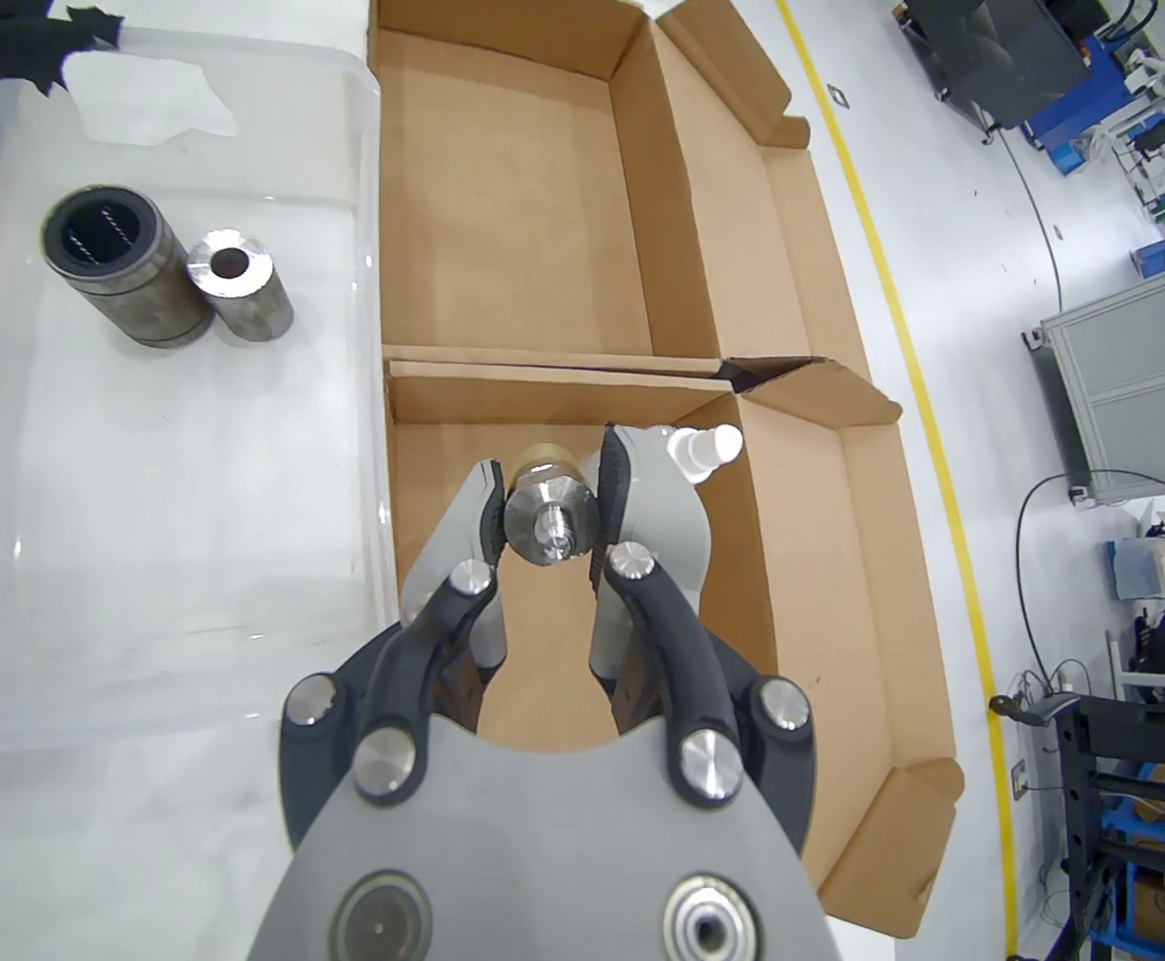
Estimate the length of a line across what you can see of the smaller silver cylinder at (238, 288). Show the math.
True size ≈ 3.8 cm
Edge pixels: (214, 308), (272, 262)
Apparent size = √((272 − 214)² + (308 − 262)²) = 74 px
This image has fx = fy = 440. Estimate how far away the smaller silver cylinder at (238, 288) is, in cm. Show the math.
Depth = focal length × true size / apparent size = 440 × 3.8 / 74 = 22.6 cm
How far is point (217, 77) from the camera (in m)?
0.198
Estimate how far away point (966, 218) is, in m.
2.137
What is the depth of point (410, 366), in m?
0.216
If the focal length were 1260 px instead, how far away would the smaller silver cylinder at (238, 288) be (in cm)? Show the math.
Depth = focal length × true size / apparent size = 1260 × 3.8 / 74 = 64.7 cm
